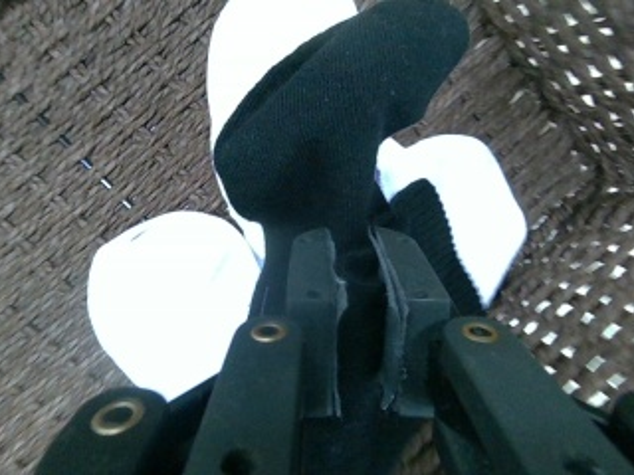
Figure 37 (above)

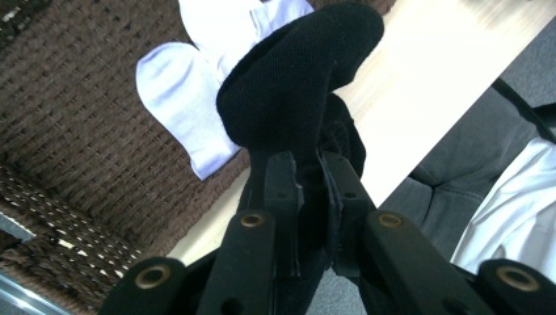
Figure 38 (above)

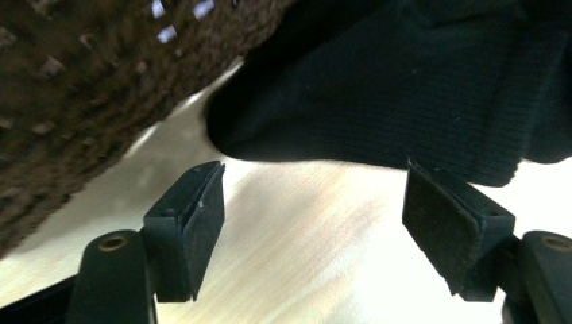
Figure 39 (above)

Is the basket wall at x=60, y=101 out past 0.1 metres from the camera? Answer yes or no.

no

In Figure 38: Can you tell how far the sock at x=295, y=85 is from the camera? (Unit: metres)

0.105 metres

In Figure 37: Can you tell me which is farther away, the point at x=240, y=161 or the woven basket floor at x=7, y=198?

the woven basket floor at x=7, y=198

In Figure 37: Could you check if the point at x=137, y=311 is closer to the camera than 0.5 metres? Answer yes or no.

yes

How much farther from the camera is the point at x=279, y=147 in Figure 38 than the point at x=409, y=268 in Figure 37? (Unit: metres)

0.036 metres

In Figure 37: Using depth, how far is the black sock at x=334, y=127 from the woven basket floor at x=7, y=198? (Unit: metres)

0.162 metres

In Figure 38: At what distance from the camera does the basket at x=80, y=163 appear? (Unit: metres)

0.306 metres

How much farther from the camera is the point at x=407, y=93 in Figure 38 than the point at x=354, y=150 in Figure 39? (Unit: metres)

0.221 metres

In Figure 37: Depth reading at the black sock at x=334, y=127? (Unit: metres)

0.106 metres

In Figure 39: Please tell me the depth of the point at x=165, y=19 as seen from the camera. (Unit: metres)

0.074 metres

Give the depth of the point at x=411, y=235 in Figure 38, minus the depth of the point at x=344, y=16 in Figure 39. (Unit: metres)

-0.057 metres

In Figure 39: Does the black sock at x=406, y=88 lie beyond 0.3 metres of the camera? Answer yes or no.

no

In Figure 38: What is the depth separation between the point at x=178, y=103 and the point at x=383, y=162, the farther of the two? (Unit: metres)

0.057 metres

